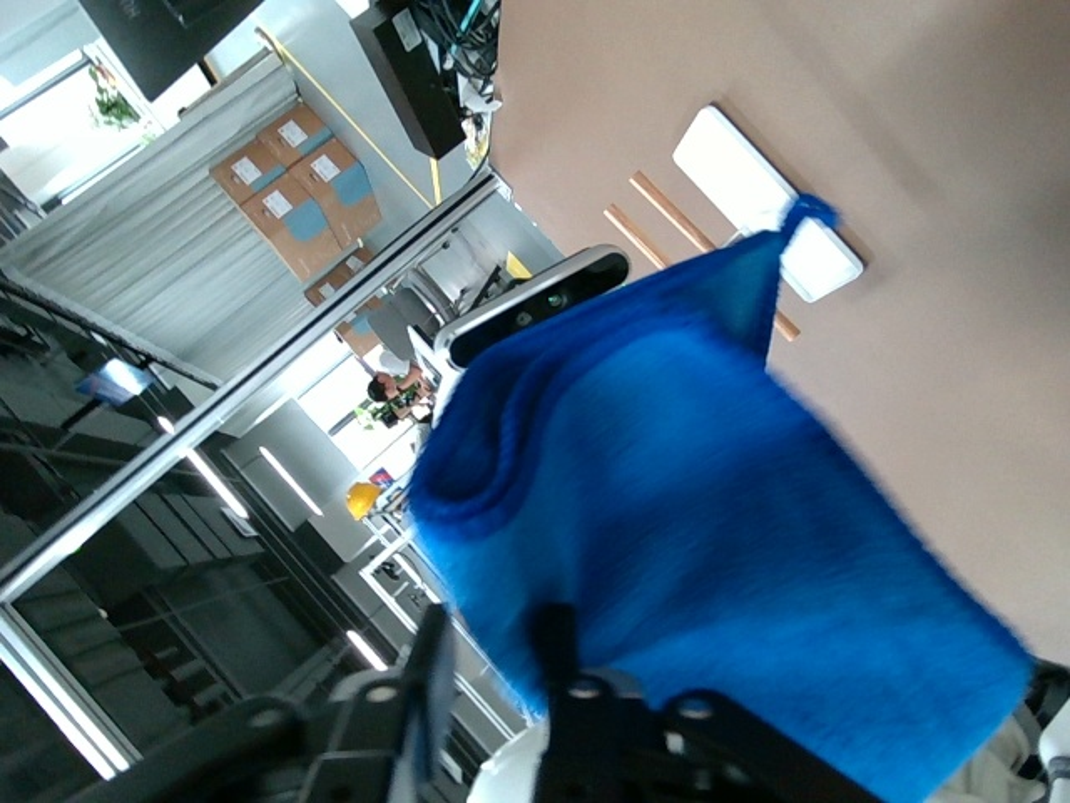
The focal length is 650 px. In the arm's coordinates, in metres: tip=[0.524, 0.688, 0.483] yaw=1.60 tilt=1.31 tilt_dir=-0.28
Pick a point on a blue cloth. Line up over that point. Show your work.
Blue cloth: at (726, 556)
Going straight down, the gripper lands at: (769, 384)
Gap right in the picture: about 0.023 m (measured parallel to the ground, though from here the point appears left of the landing spot)
Gap up in the picture: about 0.009 m (measured parallel to the ground, though from here the point appears below the landing spot)
Picture right, in the arm's axes = (cos(yaw), sin(yaw)) = (cos(1.60), sin(1.60)) = (-0.029, 1.000)
Picture up, in the arm's axes = (-sin(yaw), cos(yaw)) = (-1.000, -0.029)
Move = gap right * picture right + gap up * picture up = 0.023 * (-0.029, 1.000) + 0.009 * (-1.000, -0.029) = (-0.010, 0.023) m
Target = tip + move = (0.524, 0.688) + (-0.010, 0.023) = (0.514, 0.711) m
Length of the move = sqrt((-0.010)^2 + 0.023^2) = 0.025 m
Already lined up (within 0.02 m)? 0.025 >= 0.02, so no
